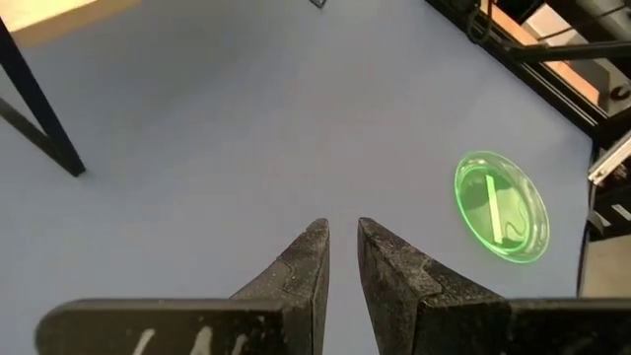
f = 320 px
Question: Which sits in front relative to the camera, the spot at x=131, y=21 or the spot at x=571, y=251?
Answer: the spot at x=131, y=21

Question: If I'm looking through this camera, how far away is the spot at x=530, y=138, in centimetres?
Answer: 52.1 cm

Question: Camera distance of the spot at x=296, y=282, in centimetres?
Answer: 6.4 cm

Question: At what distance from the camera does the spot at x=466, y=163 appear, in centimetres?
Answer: 43.5 cm

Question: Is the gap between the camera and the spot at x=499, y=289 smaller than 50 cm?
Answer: yep

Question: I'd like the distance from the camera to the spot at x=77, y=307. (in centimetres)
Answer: 3.5 cm

